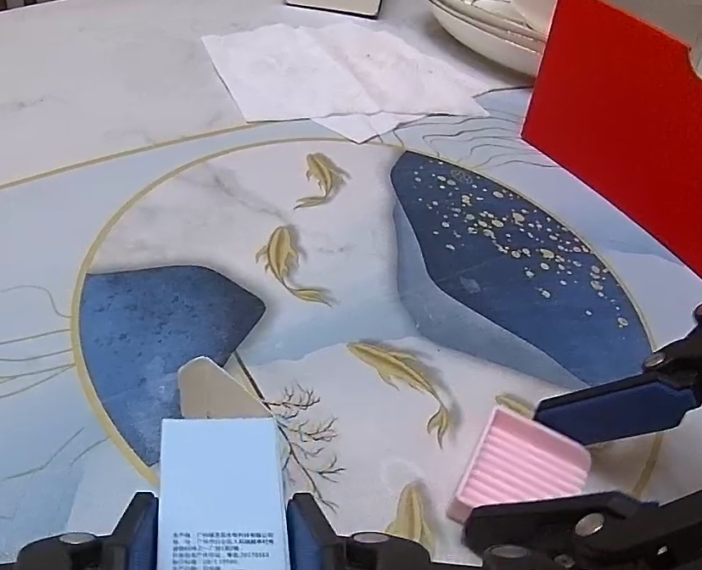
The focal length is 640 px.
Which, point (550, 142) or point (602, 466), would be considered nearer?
point (602, 466)

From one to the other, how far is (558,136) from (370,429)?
252 mm

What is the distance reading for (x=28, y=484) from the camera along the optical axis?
0.17 m

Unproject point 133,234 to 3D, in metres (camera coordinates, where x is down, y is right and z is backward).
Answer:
(-0.023, -0.092, -0.260)

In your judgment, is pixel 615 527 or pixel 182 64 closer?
pixel 615 527

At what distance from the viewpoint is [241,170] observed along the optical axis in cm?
31.0

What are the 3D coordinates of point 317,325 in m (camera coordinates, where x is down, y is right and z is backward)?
(0.015, -0.013, -0.238)

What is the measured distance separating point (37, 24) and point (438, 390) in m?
0.44

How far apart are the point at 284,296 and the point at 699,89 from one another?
0.24m

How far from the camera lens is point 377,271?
26.9 centimetres

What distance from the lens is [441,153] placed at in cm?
36.0

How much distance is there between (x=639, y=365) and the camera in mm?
258

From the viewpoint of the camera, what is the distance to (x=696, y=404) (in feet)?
0.55

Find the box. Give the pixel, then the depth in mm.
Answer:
[223, 522], 135 mm

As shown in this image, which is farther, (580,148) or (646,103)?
(580,148)

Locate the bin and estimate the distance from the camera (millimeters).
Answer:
(697, 165), 305 millimeters

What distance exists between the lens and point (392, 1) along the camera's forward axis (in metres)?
0.59

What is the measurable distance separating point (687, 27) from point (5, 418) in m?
0.57

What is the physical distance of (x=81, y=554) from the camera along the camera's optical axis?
0.10m
